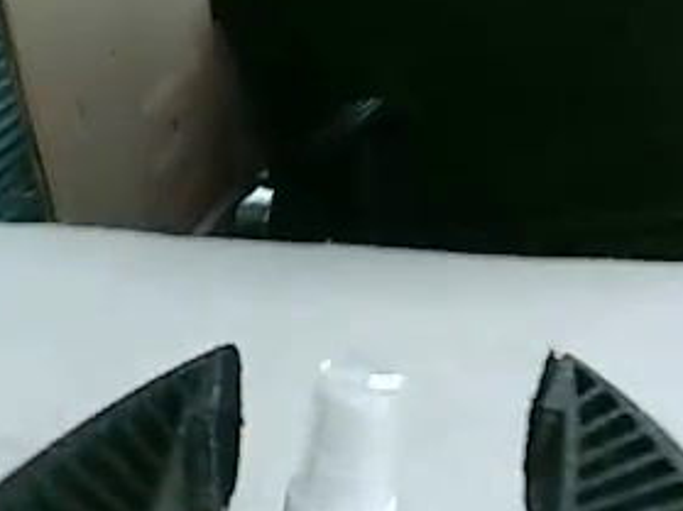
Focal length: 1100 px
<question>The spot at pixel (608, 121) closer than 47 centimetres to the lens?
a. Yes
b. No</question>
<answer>b.</answer>
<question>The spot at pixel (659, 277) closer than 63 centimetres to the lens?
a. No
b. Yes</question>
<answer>b.</answer>
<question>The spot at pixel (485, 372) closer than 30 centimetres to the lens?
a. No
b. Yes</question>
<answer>a.</answer>
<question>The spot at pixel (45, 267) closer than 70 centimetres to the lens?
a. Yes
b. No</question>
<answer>a.</answer>
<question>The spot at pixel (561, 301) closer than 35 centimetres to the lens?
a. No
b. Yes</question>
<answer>a.</answer>
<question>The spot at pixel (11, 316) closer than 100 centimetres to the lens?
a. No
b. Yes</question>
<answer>b.</answer>
